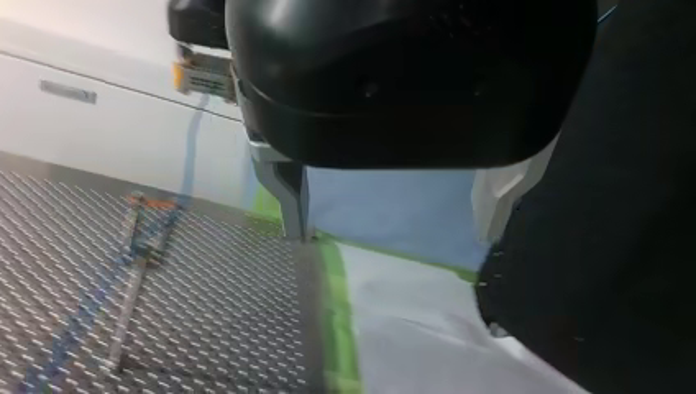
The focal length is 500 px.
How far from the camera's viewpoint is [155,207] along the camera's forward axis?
39.2cm

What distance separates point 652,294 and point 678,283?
3.5 centimetres

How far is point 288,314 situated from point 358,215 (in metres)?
0.443

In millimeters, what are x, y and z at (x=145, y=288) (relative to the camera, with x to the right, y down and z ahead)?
(-230, 83, 553)

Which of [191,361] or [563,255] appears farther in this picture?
[563,255]

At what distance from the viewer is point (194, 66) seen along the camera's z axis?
41.8 cm

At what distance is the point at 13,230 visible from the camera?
0.562 metres

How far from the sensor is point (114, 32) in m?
1.251

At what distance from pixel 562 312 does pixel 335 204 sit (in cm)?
47.9

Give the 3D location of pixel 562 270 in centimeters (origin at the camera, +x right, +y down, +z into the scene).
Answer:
(30.8, 8.5, 74.0)

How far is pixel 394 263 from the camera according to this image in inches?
33.75

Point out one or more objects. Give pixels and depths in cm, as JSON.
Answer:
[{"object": "blue sheet", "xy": [394, 204], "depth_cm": 107.6}]

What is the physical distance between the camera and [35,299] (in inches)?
18.82

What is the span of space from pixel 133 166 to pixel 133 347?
85.4 cm

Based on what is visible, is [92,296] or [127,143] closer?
[92,296]

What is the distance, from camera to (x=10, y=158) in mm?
710

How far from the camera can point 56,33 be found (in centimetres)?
124.1

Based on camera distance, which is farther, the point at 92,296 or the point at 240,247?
the point at 240,247
